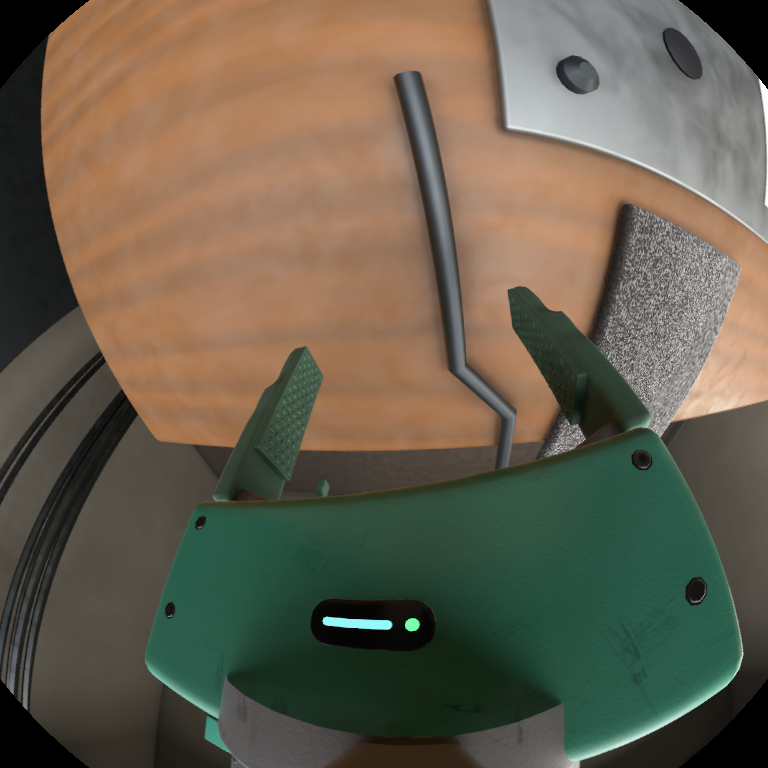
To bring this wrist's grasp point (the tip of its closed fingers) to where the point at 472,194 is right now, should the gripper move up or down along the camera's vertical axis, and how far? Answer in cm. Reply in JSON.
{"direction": "up", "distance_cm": 9.0}

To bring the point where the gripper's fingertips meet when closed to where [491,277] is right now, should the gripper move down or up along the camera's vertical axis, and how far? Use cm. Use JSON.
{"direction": "up", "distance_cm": 4.7}

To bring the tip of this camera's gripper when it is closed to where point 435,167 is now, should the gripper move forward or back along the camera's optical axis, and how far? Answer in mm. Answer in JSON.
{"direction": "back", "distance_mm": 18}

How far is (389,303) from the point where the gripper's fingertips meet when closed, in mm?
60

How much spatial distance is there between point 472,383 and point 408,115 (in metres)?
0.186

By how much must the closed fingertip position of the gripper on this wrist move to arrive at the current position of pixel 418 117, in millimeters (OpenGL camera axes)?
(6, 115, 37)

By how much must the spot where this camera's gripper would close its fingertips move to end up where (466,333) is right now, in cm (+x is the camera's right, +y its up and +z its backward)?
(4.8, 1.3, -6.3)

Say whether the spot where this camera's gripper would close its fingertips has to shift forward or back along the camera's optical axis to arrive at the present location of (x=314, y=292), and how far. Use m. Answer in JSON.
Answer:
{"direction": "forward", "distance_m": 0.047}

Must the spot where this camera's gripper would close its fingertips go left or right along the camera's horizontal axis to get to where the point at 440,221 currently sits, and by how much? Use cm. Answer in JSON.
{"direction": "right", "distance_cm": 2.0}

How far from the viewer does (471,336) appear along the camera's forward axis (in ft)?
0.681

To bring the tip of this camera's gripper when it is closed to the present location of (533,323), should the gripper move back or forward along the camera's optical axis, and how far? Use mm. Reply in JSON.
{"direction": "back", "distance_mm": 45}

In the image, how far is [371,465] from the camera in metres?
1.540

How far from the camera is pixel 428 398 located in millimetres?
247

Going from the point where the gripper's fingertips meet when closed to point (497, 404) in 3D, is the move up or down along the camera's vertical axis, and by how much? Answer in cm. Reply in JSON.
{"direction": "down", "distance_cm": 4.1}

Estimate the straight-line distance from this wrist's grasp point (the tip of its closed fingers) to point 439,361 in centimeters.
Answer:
8.5

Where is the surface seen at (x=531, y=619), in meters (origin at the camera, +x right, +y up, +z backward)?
(0.019, -0.030, -0.025)

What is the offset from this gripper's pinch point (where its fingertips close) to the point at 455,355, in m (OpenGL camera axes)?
(0.038, -0.004, -0.057)

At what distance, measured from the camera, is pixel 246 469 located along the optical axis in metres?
0.090
